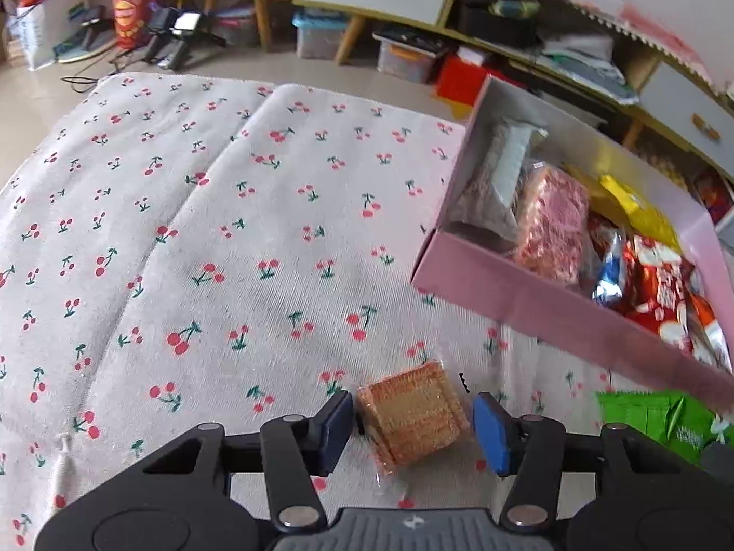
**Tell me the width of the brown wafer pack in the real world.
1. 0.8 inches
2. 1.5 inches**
2

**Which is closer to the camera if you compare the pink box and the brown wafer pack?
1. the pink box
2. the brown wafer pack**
2

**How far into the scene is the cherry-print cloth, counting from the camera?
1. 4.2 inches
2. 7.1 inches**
2

